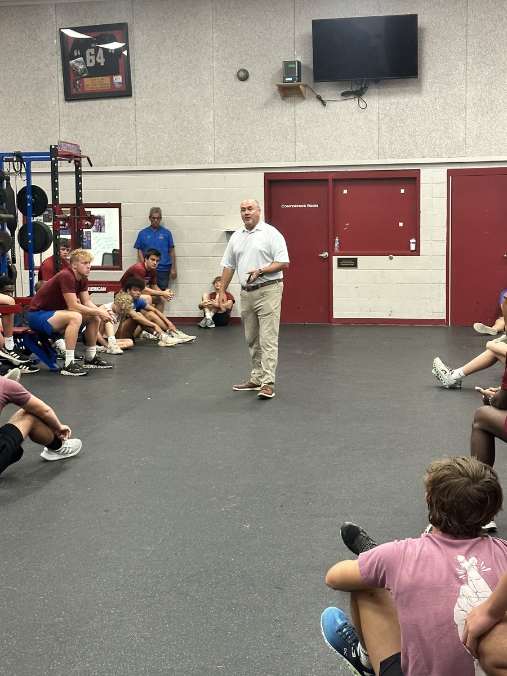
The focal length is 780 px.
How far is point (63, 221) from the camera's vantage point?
9.29m

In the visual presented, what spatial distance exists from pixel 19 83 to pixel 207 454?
9.76m

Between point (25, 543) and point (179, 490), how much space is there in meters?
0.89

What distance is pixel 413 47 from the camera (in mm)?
11008

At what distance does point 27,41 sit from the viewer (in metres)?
12.4

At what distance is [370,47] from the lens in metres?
11.2

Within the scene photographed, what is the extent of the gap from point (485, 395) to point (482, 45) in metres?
8.42

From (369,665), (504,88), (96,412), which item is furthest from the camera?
(504,88)

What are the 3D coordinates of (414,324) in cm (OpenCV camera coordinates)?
(241, -20, 1164)

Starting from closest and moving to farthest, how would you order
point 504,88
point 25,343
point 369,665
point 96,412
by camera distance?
point 369,665
point 96,412
point 25,343
point 504,88

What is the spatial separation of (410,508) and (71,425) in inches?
107

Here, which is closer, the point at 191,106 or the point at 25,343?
the point at 25,343

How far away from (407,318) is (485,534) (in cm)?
1000

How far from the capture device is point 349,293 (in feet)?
38.5

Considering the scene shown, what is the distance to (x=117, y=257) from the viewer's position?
12508 millimetres

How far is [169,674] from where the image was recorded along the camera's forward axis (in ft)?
7.44

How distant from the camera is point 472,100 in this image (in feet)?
36.4

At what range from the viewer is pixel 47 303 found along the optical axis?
25.3 ft

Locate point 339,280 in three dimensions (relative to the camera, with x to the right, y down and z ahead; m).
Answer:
(1.30, -0.87, 11.77)

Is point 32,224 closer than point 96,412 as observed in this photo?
No

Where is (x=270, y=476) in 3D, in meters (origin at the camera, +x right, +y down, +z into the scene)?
(0.09, 0.74, 4.18)

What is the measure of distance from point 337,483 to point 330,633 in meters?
1.92

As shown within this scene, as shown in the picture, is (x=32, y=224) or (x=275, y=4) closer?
(x=32, y=224)
